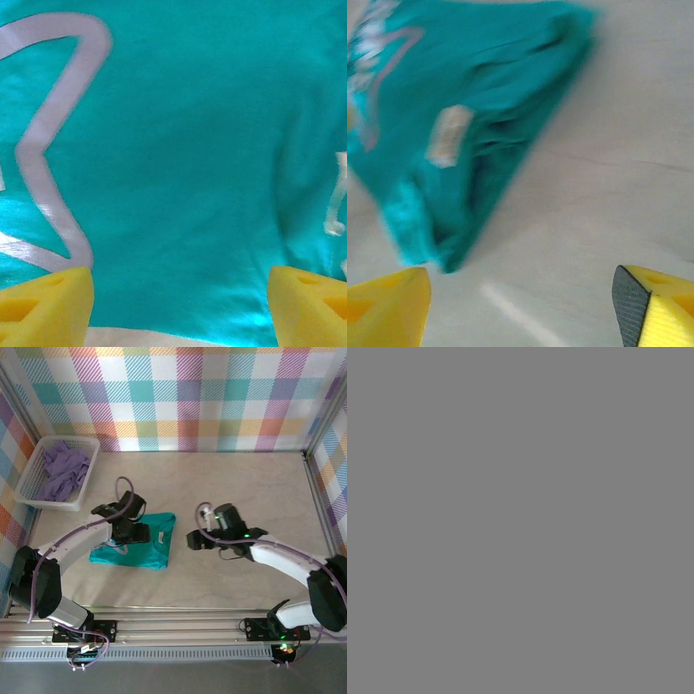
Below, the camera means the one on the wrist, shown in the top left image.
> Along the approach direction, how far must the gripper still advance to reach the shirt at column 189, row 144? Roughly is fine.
3 inches
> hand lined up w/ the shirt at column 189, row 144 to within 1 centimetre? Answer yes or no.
no
